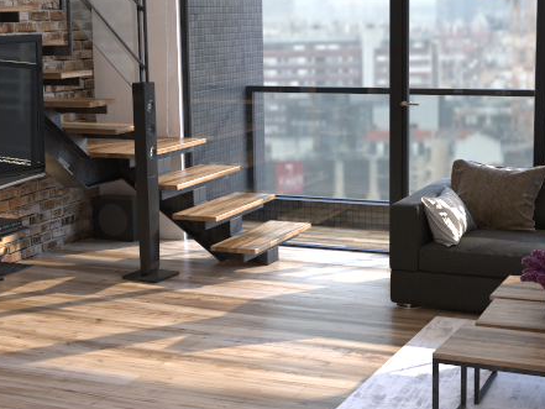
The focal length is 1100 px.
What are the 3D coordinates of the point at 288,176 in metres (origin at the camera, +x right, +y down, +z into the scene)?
(0.11, -0.20, 7.54)

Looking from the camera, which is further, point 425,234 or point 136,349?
point 425,234

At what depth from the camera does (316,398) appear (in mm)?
4635

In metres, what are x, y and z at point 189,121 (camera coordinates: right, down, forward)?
(-0.59, -0.59, 7.78)

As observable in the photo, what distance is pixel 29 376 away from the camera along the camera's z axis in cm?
500

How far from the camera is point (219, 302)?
20.3ft

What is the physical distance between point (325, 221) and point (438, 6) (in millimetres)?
1629

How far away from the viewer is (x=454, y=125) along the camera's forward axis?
7.01m

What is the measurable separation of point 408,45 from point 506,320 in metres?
2.98

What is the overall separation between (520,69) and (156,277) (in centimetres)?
259

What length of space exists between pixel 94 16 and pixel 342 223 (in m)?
2.25

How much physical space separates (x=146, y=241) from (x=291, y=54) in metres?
1.66

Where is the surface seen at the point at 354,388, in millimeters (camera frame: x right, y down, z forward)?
(354, 798, 4744)

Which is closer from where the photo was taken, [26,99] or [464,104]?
[26,99]

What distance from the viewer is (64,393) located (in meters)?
4.76

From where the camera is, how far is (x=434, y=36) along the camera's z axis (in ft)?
22.9

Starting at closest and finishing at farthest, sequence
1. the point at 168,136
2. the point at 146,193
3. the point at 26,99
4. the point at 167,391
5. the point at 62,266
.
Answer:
1. the point at 167,391
2. the point at 26,99
3. the point at 146,193
4. the point at 62,266
5. the point at 168,136

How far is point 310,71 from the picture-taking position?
24.1ft

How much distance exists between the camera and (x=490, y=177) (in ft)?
20.5

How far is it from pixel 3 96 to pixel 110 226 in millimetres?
2449

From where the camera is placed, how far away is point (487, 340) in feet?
13.8

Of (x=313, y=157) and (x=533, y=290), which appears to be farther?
(x=313, y=157)

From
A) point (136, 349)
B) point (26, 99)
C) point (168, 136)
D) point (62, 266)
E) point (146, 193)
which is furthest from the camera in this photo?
point (168, 136)
